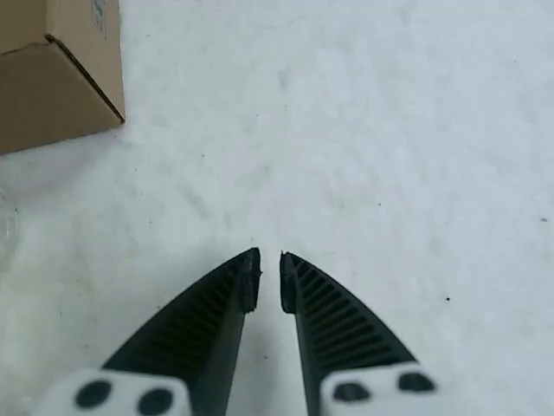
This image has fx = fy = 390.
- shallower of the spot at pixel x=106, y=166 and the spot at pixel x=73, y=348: the spot at pixel x=73, y=348
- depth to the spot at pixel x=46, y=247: 172 millimetres
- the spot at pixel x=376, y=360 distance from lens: 86 millimetres
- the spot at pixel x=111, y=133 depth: 188 millimetres
